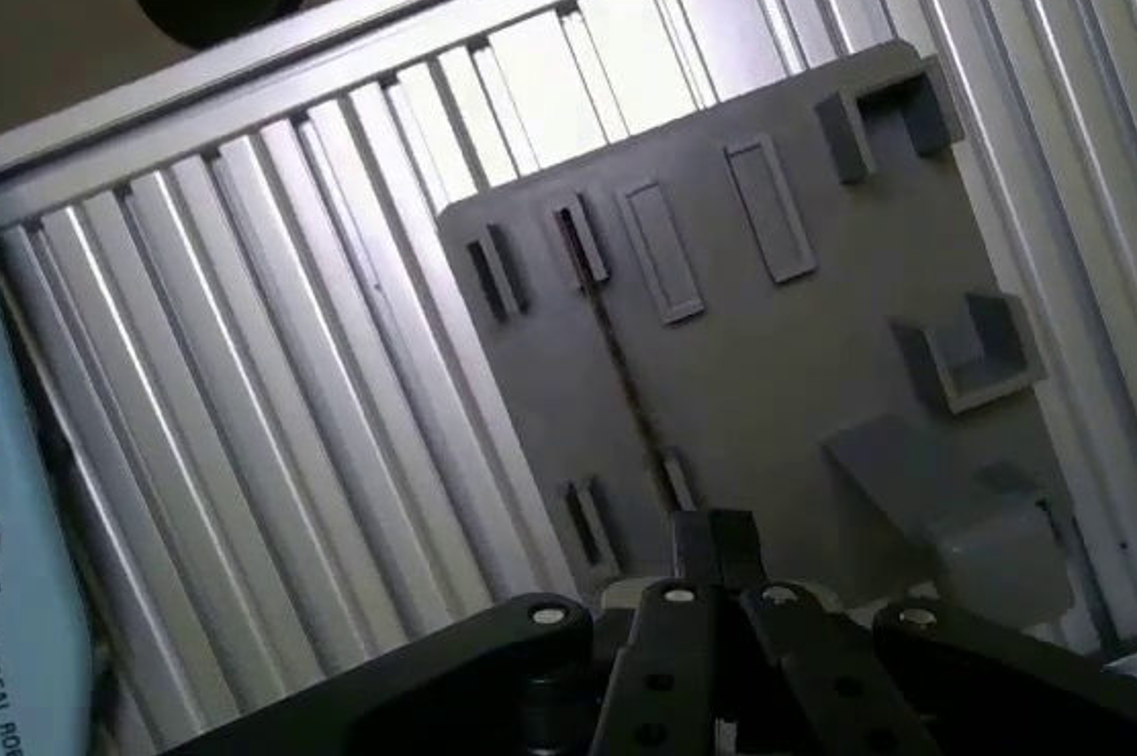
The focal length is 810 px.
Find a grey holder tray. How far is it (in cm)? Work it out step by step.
Position in the image: (767, 240)
Edges: (678, 120), (858, 600)
Span in the image = sqrt((858 - 678)^2 + (600 - 120)^2) = 513 px
Physical span: about 21.4 cm
Depth = focal length * physical span / span in the image = 810 * 21.4 / 513 = 33.8 cm
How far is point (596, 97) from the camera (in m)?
0.331
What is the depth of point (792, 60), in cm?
33.0
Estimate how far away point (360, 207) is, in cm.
33.1
